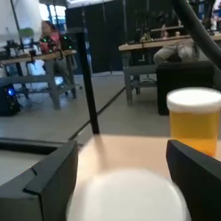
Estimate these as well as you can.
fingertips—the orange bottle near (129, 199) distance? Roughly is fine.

Estimated at 4 centimetres.

